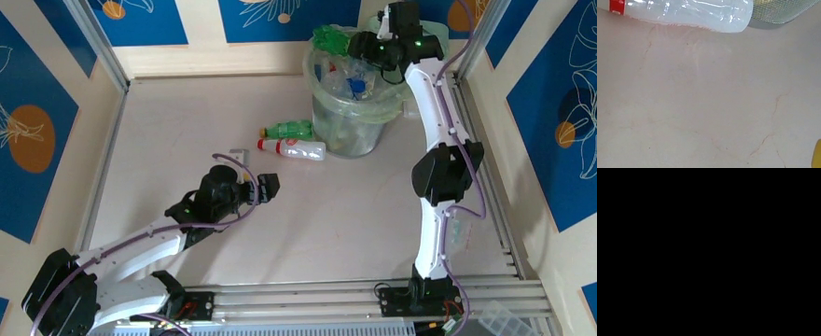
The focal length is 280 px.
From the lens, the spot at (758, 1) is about 323 mm away.
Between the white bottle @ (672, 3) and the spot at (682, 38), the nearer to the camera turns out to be the white bottle @ (672, 3).
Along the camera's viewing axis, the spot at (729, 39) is 333 mm out.
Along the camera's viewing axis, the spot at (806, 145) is 330 mm out.
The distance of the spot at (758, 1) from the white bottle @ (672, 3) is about 120 mm.
